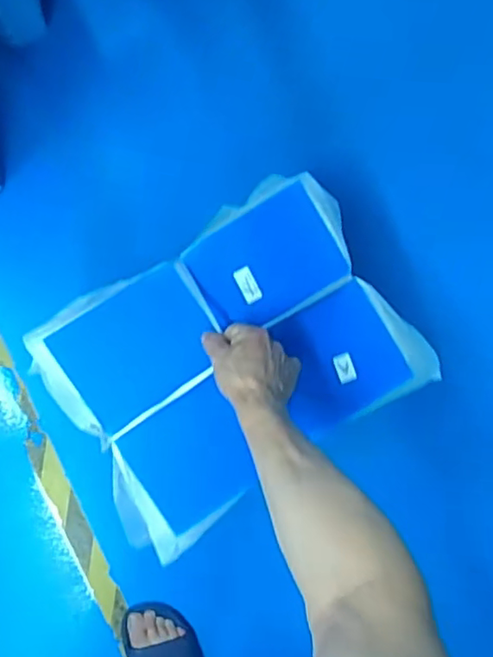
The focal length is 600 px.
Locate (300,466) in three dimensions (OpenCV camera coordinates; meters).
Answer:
(0.042, 0.107, 0.459)

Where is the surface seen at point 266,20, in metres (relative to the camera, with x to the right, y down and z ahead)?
(0.031, -0.492, 0.995)

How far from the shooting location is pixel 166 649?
0.964 m

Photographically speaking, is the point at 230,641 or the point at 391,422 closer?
the point at 230,641

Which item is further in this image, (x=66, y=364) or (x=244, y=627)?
(x=244, y=627)

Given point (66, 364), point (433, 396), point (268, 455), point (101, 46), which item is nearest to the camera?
point (268, 455)

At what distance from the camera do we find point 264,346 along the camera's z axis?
1.960ft

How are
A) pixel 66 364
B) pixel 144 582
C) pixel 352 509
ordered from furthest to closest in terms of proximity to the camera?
pixel 144 582
pixel 66 364
pixel 352 509

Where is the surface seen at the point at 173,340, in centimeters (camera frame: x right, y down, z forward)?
(-8.4, 1.4, 69.6)

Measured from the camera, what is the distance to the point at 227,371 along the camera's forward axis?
58.9 cm

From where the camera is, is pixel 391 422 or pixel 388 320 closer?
pixel 388 320

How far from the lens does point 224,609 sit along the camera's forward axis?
100.2 cm

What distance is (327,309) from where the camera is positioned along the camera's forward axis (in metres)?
0.705

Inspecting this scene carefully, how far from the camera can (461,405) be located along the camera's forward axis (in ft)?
4.371

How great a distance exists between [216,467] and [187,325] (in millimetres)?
167

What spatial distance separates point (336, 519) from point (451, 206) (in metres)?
1.012

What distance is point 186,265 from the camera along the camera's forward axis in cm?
68.4

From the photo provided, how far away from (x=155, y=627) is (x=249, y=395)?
24.14 inches

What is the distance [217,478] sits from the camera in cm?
68.7

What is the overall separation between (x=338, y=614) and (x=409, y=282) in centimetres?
97.5

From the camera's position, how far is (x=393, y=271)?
50.02 inches

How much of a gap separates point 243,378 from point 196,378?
119mm

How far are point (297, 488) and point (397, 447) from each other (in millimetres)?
1124
